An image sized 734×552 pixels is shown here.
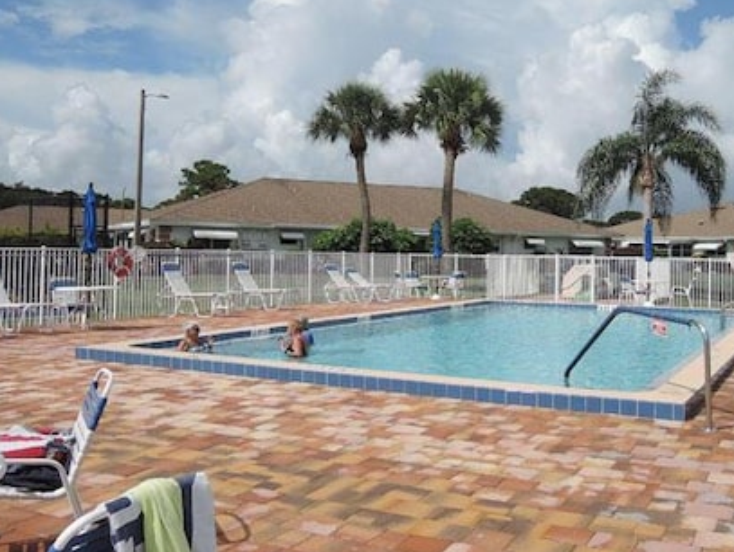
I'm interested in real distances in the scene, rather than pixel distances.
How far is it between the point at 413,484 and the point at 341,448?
103 cm

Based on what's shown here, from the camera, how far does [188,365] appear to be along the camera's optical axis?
9661 mm

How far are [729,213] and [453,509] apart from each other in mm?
42121

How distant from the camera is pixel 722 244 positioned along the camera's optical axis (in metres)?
41.2

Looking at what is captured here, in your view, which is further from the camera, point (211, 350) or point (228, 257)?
point (228, 257)

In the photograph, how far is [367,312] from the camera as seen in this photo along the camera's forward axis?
17.7m

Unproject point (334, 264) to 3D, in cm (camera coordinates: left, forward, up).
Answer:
(88, 2194, 34)

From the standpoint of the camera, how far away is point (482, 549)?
3940mm

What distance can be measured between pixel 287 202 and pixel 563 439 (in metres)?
35.2

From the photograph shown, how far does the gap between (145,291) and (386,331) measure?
207 inches

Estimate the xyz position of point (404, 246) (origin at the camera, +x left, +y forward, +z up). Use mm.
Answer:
(-1697, 34806, 1326)

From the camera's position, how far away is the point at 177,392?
819cm

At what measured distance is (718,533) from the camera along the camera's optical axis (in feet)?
13.4

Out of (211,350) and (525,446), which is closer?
(525,446)

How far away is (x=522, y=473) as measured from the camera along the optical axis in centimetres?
522

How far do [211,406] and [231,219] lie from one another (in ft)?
99.2

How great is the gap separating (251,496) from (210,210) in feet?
111

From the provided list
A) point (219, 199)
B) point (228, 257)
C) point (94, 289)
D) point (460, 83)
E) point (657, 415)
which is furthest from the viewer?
point (219, 199)

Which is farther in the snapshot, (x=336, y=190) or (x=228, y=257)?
(x=336, y=190)

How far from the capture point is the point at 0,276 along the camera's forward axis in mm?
14582

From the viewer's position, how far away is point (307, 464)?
5.49 m

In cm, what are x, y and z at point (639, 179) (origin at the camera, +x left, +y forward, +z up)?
(-993, 2790, 350)

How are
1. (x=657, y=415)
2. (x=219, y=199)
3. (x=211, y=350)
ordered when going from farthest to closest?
(x=219, y=199) → (x=211, y=350) → (x=657, y=415)
